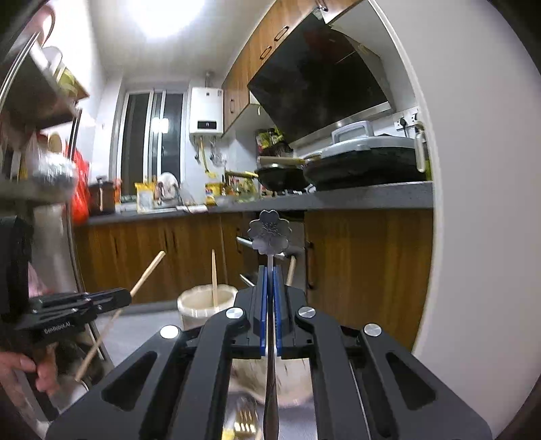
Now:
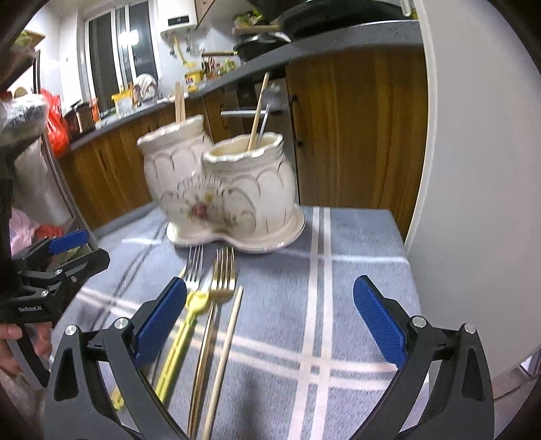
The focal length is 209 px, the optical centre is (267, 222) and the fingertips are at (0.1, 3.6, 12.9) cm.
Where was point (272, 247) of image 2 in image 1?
[288, 402]
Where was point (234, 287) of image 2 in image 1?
[255, 431]
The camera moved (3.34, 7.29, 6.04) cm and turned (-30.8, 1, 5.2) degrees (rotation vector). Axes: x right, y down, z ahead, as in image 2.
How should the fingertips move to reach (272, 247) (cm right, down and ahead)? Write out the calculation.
Match in image 1: (288, 402)
Lens distortion: too large to triangulate
Depth: about 21.2 cm
Right of the camera = (x - centre x) * depth / focal length = (272 - 267) * 21.2 / 209 = 0.5 cm
Down from the camera = (y - centre y) * depth / focal length = (247 - 222) * 21.2 / 209 = 2.5 cm
From the fingertips = (right, down, depth) - fingertips = (0.5, 2.5, 21.2) - (0.1, 3.6, 12.9) = (0.4, -1.1, 8.3) cm
Between the fingers? no
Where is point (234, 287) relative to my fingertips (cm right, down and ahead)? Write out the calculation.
Match in image 1: (255, 431)
Lens distortion: too large to triangulate
Depth: about 20.2 cm
Right of the camera: about -3.4 cm
Down from the camera: about 6.6 cm
From the fingertips = (right, down, depth) - fingertips = (-3.4, 6.6, 20.2) - (0.1, 3.6, 12.9) = (-3.5, 3.0, 7.3) cm
Between the fingers? no
